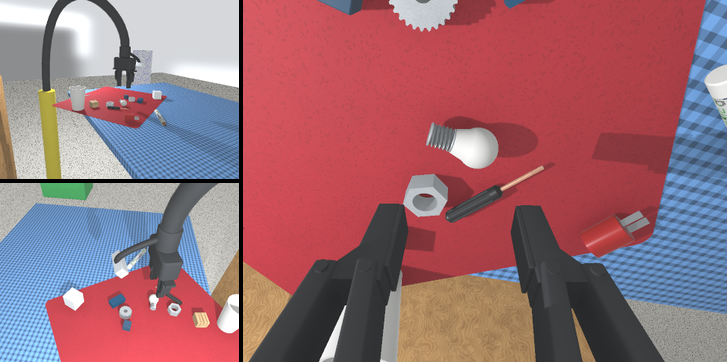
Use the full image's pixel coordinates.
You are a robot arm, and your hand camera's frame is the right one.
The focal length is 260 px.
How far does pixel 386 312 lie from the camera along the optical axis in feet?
0.809

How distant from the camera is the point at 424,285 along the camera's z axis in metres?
0.628

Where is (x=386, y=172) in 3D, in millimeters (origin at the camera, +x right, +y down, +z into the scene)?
(-82, -7, 211)

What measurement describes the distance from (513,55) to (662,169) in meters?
0.160

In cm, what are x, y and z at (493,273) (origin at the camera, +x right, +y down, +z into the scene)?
(0.8, 11.1, 32.0)

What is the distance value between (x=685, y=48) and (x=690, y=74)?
0.020 meters

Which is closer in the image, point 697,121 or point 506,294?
point 697,121

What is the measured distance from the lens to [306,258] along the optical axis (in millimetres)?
276

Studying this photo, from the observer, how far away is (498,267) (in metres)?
0.310

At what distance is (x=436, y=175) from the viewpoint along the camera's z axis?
0.218m

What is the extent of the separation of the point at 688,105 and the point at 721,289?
1.015 ft

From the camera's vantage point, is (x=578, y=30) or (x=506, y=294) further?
(x=506, y=294)

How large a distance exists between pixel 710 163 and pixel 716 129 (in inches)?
1.35

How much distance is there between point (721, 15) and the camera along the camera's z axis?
0.542 feet

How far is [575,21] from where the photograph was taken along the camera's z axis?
0.514 ft

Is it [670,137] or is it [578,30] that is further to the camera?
[670,137]

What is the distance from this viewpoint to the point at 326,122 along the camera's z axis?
0.588ft
